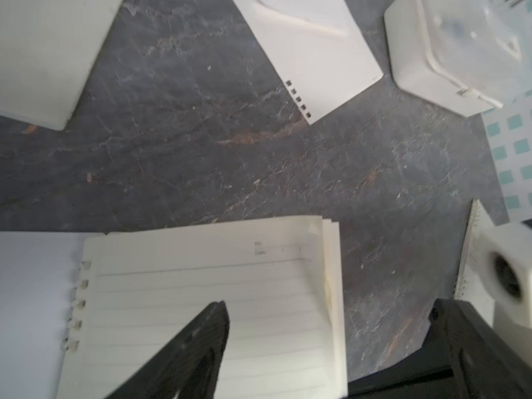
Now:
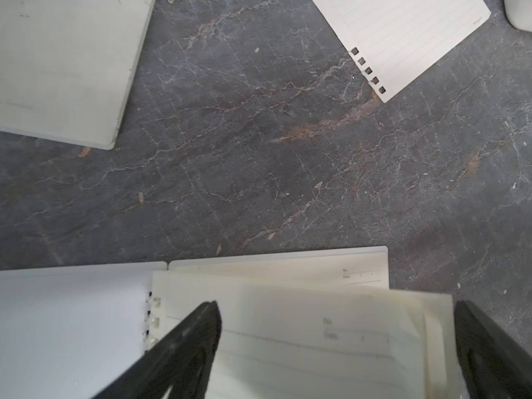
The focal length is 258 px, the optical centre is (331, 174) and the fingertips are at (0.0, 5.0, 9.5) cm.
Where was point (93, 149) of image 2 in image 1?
[39, 128]
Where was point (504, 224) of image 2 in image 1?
[392, 222]
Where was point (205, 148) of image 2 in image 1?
[157, 140]
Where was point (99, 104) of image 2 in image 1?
[54, 88]
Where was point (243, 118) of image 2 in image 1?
[194, 120]
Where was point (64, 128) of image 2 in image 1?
[12, 105]
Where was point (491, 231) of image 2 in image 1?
[384, 227]
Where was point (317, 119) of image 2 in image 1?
[257, 129]
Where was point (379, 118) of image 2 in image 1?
[306, 136]
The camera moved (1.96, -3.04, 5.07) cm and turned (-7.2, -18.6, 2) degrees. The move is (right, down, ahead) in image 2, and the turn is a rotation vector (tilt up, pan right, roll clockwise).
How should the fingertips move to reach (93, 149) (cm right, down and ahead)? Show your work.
In image 1: (39, 128)
Lens distortion: small
With the camera's turn undone = (39, 128) rotated by (7.2, 18.6, -2) degrees = (177, 116)
Parallax in x = 177 - 93 = 84 px
Pixels from centre = 177 - 331 = -154 px
Depth = (focal length × move right - pixels from centre × move ahead) / parallax = (258 × 1.96 - (-154) × 5.07) / 84 = (505.68 - (-780.78)) / 84 = 1286.46 / 84 = 15.3 cm
Right of the camera = (x - centre x) × depth / focal length = (93 - 331) × 15.3 / 258 = -14.1 cm
Down from the camera = (y - centre y) × depth / focal length = (149 - 174) × 15.3 / 258 = -1.5 cm
Offset = (right, down, depth) - fingertips = (-14.1, -1.5, 15.3) - (0.0, 5.0, 9.5) = (-14.1, -6.5, 5.8) cm
Between the fingers? no
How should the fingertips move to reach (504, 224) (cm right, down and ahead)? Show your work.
In image 1: (392, 222)
Lens distortion: small
With the camera's turn undone = (392, 222) rotated by (7.2, 18.6, -2) degrees = (491, 189)
Parallax in y = 189 - 224 = -35 px
Pixels from centre = 189 - 174 = 15 px
Depth = (focal length × move down - pixels from centre × move ahead) / parallax = (258 × (-3.04) - 15 × 5.07) / (-35) = (-784.32 - 76.05) / (-35) = -860.37 / (-35) = 24.6 cm
Right of the camera ≈ 16.6 cm
Down from the camera ≈ 4.5 cm
Offset = (right, down, depth) - fingertips = (16.6, 4.5, 24.6) - (0.0, 5.0, 9.5) = (16.6, -0.5, 15.1) cm
Between the fingers? no
